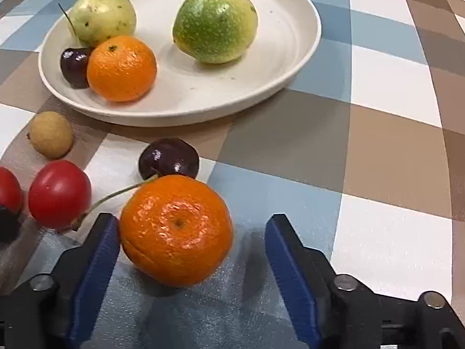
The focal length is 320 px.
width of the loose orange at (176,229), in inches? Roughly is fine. approximately 2 inches
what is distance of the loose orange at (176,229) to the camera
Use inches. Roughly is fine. approximately 5 inches
